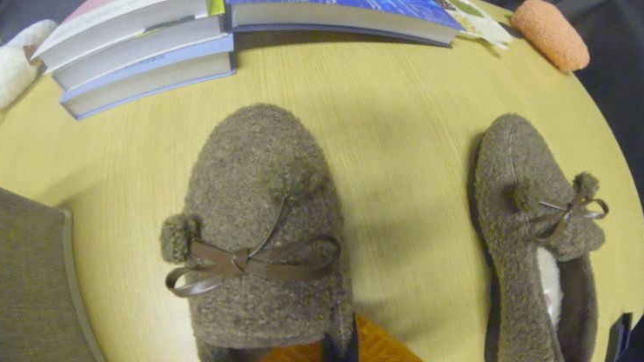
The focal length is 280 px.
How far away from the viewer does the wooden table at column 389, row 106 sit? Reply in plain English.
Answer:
Looking through the camera, the wooden table at column 389, row 106 is about 23.7 cm away.
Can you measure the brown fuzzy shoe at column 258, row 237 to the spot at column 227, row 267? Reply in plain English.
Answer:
The straight-line distance between the brown fuzzy shoe at column 258, row 237 and the spot at column 227, row 267 is 2.0 cm.
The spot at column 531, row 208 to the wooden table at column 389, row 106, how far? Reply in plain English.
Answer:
The straight-line distance between the spot at column 531, row 208 and the wooden table at column 389, row 106 is 15.1 cm.
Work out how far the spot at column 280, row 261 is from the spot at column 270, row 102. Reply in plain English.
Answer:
Taking depth into account, the spot at column 280, row 261 and the spot at column 270, row 102 are 15.7 cm apart.
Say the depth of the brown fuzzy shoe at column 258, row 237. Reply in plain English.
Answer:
The depth of the brown fuzzy shoe at column 258, row 237 is 11.6 cm.
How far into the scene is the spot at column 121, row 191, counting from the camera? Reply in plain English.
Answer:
The spot at column 121, row 191 lies at roughly 17.1 cm from the camera.
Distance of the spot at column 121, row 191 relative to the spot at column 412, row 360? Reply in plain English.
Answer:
Measured point to point, the spot at column 412, row 360 and the spot at column 121, row 191 are 21.3 cm apart.
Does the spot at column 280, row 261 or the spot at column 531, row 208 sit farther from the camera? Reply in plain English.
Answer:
Of the spot at column 280, row 261 and the spot at column 531, row 208, the more remote from the camera is the spot at column 531, row 208.
